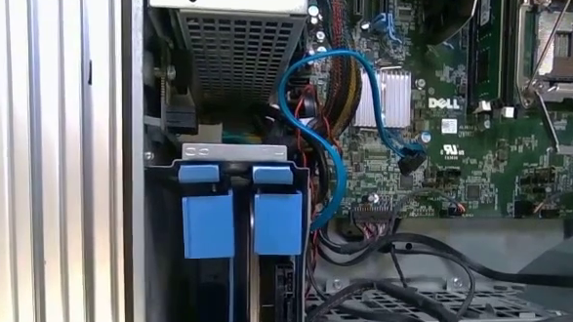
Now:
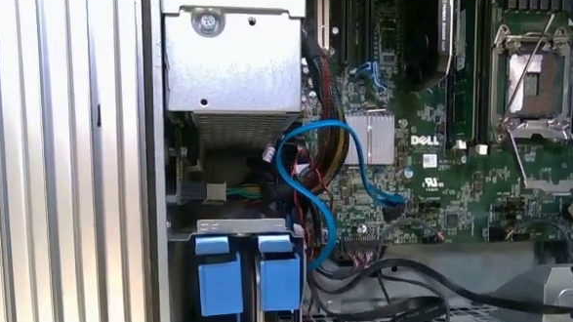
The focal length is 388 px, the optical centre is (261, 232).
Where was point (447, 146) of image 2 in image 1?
[468, 111]
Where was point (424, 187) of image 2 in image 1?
[442, 155]
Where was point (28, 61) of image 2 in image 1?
[15, 9]
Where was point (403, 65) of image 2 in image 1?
[421, 17]
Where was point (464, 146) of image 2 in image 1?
[488, 108]
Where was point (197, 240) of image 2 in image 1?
[182, 167]
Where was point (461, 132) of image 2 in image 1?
[485, 92]
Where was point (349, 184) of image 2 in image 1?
[361, 149]
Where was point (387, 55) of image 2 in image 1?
[403, 9]
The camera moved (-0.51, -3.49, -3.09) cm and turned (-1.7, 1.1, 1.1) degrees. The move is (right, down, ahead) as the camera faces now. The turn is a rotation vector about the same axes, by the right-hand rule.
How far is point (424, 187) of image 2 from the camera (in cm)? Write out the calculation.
Same point in image 1: (442, 155)
Lens distortion: small
Without the rotation = (442, 155) rotated by (1.7, -1.1, -1.1) degrees = (433, 140)
Shift in y = 140 − 187 = -47 px
Pixels from centre = 140 − 232 = -92 px
Depth = (focal length × move down − pixels from centre × move ahead) ÷ shift = (388 × (-3.49) − (-92) × (-3.09)) ÷ (-47) = (-1354.12 − 284.28) ÷ (-47) = -1638.4 ÷ (-47) = 34.9 cm
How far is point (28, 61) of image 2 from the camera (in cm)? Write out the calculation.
Same point in image 1: (15, 9)
Lens distortion: small
Without the rotation = (15, 9) rotated by (1.7, -1.1, -1.1) degrees = (-5, -5)
Shift in y = -5 − 61 = -66 px
Pixels from centre = -5 − 232 = -237 px
Depth = (focal length × move down − pixels from centre × move ahead) ÷ shift = (388 × (-3.49) − (-237) × (-3.09)) ÷ (-66) = (-1354.12 − 732.33) ÷ (-66) = -2086.45 ÷ (-66) = 31.6 cm
